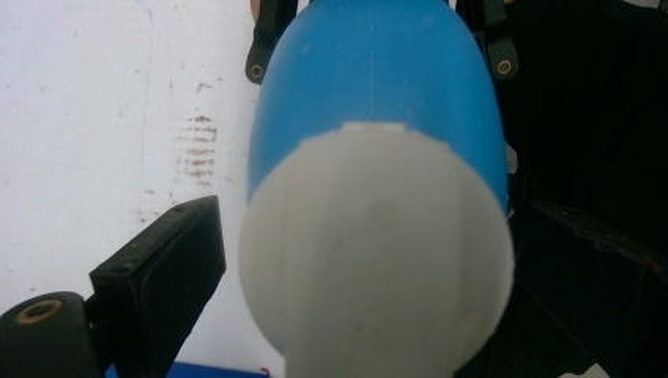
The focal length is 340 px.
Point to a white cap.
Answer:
(378,260)

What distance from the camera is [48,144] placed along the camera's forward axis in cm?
36.1

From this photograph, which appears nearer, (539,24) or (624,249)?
(624,249)

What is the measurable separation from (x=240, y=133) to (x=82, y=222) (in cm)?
19.8

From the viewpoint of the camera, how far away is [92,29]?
35.0 centimetres

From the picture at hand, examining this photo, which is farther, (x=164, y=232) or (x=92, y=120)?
(x=92, y=120)

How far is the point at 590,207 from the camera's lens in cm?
39.0

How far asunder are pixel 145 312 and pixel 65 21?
1.389ft

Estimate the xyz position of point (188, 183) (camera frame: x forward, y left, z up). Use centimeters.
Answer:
(35.7, 15.3, 0.6)

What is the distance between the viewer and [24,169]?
364 millimetres

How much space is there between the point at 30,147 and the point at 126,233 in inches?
5.43

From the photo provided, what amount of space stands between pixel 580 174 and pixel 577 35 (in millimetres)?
171

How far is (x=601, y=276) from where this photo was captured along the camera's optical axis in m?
0.07

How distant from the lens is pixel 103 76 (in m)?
0.35

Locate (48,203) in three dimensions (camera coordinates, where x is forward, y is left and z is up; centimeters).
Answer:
(36.6, 30.9, -1.6)

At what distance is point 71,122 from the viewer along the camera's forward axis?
35.8 cm

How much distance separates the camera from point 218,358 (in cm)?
36.7
